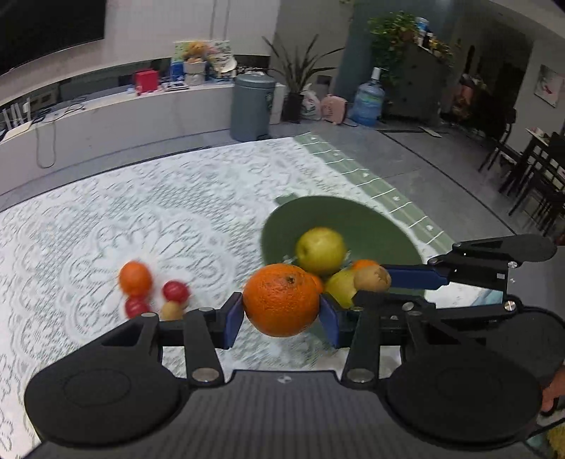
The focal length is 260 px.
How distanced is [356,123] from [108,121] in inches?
81.16

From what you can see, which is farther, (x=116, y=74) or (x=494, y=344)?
(x=116, y=74)

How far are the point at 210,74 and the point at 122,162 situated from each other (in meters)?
0.824

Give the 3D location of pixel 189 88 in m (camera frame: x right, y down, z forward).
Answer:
(-0.572, -0.895, 1.339)

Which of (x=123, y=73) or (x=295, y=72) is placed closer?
(x=123, y=73)

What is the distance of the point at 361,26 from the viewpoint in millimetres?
1782

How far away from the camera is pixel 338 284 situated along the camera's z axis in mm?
284

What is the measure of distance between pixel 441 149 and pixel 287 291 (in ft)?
9.861

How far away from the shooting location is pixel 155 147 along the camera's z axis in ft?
4.533

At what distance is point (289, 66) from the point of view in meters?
1.656

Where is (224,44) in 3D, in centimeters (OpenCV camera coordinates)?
(-40.1, -129.2, 139.8)

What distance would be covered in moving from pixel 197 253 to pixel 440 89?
371.5 cm

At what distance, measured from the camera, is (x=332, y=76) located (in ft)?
6.997

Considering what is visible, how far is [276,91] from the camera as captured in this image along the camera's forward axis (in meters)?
1.623

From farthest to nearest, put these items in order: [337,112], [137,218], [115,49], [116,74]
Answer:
[337,112] → [116,74] → [115,49] → [137,218]

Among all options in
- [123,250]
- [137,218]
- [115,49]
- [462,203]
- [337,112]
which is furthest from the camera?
[337,112]

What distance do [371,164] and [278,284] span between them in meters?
1.707

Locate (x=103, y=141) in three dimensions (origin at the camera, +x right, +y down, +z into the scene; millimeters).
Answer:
(-1029, -542, 1180)

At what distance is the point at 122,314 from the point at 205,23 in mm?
1805

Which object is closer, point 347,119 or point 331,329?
point 331,329

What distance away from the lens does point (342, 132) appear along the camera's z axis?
2001 millimetres

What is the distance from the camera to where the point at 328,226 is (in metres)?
0.370

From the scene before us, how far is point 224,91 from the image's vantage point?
1.439m
